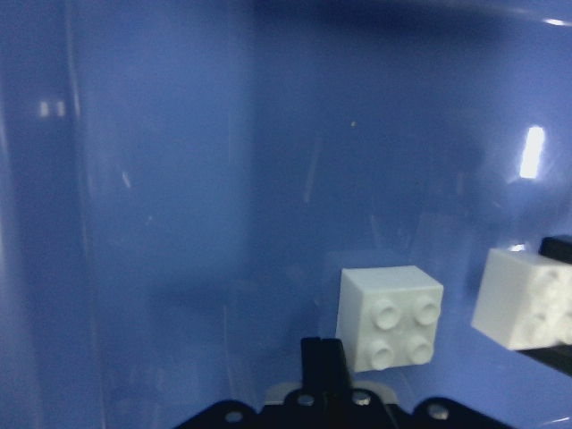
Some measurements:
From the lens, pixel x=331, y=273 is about sixteen centimetres away.
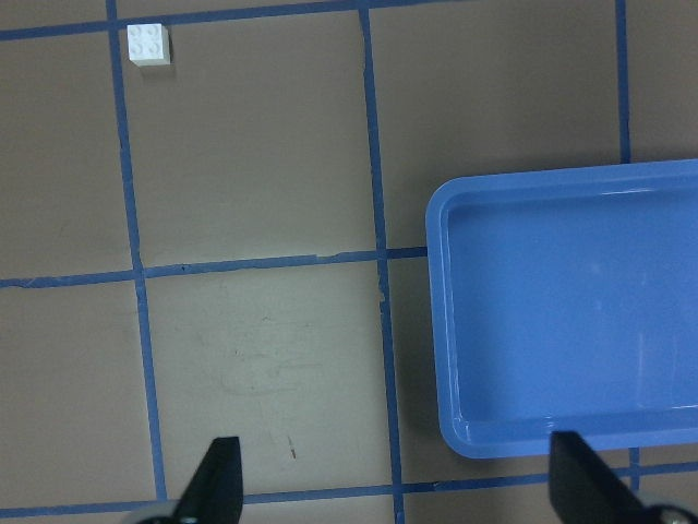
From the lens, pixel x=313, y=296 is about fifty centimetres away.
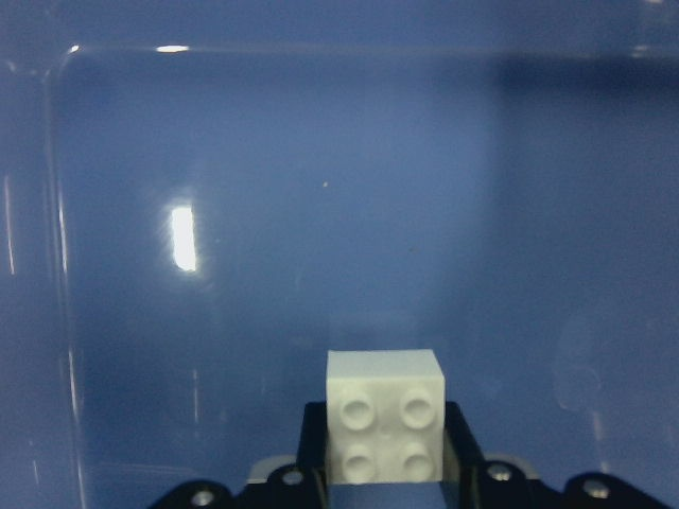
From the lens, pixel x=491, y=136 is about sixteen centimetres away.
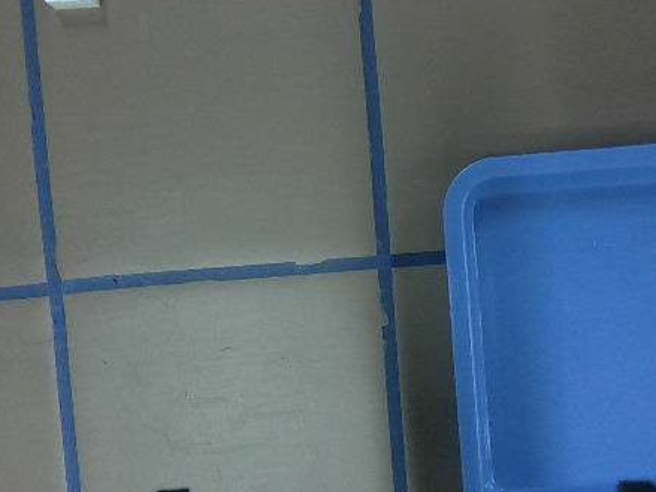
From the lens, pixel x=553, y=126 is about fifty centimetres away.
